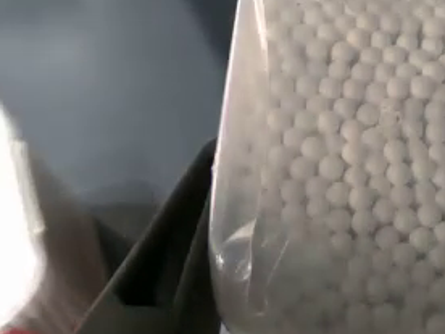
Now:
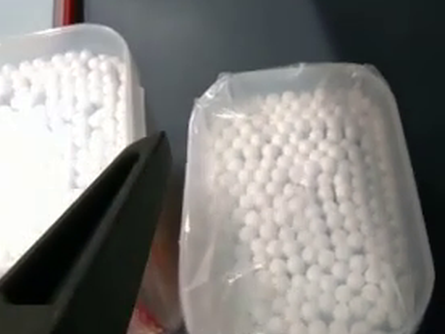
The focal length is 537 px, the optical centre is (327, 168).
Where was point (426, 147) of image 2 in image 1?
hidden
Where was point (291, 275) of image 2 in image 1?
moved
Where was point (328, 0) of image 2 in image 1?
[211, 12]
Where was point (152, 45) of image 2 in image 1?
[39, 85]
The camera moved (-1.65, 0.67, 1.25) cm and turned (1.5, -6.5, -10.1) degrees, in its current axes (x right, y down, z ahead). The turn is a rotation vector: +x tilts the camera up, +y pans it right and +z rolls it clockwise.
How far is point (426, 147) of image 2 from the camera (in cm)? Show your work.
Match in image 1: hidden, so can't triangulate
Estimated depth: about 25.3 cm
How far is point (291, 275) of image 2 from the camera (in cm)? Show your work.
Match in image 1: it moved, so can't triangulate
Estimated depth: about 12.8 cm
